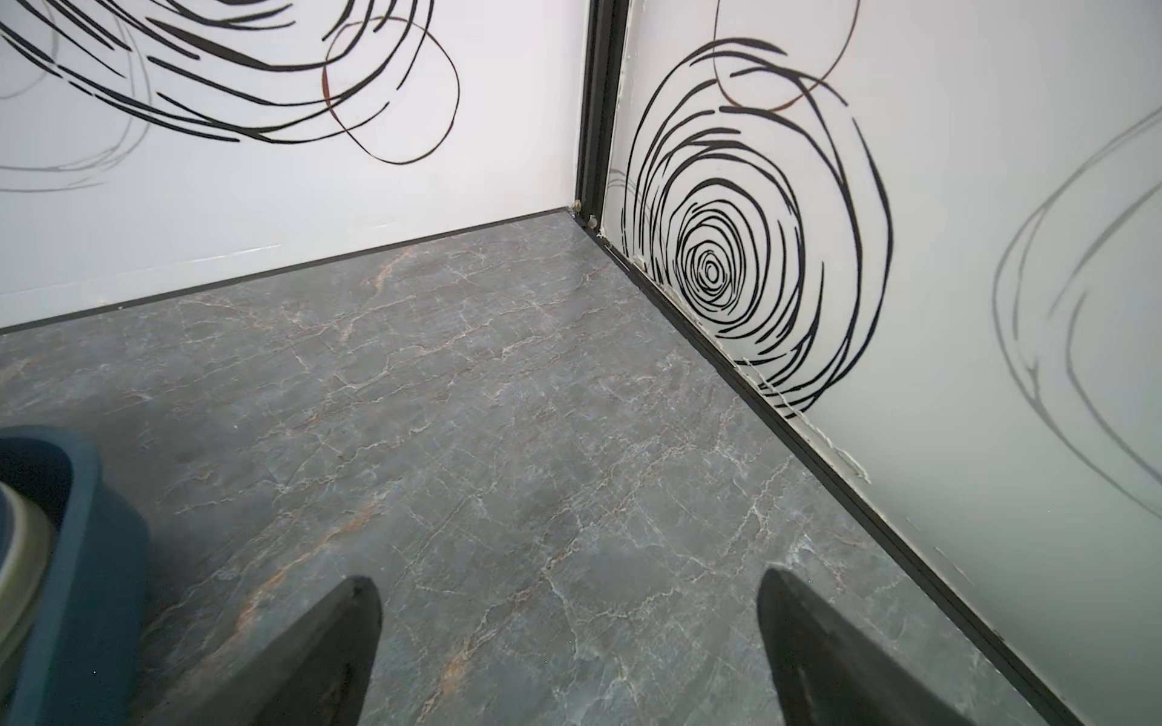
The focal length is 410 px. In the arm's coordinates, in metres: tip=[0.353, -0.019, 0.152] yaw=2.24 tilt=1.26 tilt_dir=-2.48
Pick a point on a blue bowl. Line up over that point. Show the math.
Blue bowl: pixel (91, 601)
Where the gripper would land: (555, 699)
Gap right in the picture ≈ -0.186 m
Gap up in the picture ≈ 0.021 m
Picture right, in the arm's axes = (cos(yaw), sin(yaw)) = (cos(2.24), sin(2.24)) = (-0.620, 0.784)
Picture up, in the arm's axes = (-sin(yaw), cos(yaw)) = (-0.784, -0.620)
Move = gap right × picture right + gap up × picture up = -0.186 × (-0.620, 0.784) + 0.021 × (-0.784, -0.620) = (0.099, -0.159) m
Goal = tip + move = (0.353, -0.019) + (0.099, -0.159) = (0.452, -0.178) m
Distance to move = √(0.099² + (-0.159)²) = 0.187 m
Lined up already (within 0.02 m)? 0.187 ≥ 0.02, so no
